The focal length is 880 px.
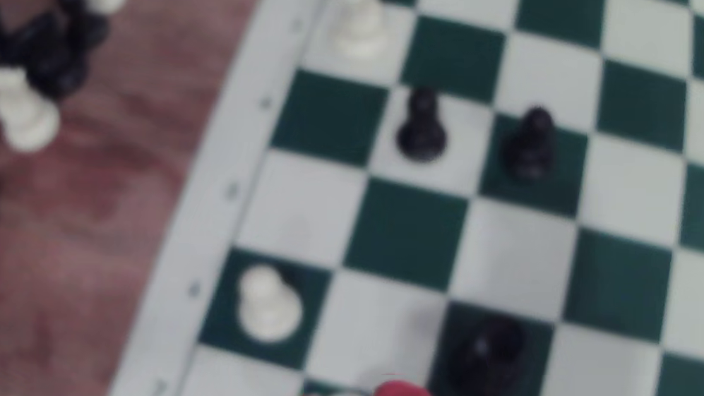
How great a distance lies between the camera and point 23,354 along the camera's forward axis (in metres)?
0.272

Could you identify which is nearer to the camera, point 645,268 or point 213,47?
point 645,268

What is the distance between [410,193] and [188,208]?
0.075 meters

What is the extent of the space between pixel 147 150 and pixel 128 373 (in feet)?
0.266

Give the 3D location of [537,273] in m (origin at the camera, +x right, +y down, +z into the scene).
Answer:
(0.060, 0.024, 0.278)

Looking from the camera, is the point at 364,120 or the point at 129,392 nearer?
the point at 129,392

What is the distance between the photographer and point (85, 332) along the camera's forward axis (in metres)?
0.275

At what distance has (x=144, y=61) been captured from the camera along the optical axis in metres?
0.319

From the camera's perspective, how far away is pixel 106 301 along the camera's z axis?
0.279 metres

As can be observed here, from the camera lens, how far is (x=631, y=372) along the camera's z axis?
0.862ft

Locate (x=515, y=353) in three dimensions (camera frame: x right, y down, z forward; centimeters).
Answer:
(4.5, 4.2, 23.3)

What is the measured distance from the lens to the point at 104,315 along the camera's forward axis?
0.909ft

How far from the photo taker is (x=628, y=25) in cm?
31.8

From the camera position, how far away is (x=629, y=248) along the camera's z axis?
28.0cm

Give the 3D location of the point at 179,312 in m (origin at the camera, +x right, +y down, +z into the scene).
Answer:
(-0.055, 0.037, 0.277)

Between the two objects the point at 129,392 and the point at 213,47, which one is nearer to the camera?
the point at 129,392

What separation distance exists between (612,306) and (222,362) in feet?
0.418

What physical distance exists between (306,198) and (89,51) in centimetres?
10.7

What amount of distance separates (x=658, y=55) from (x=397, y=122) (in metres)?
0.108

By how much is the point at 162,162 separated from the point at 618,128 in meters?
0.162

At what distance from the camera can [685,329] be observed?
0.878 feet
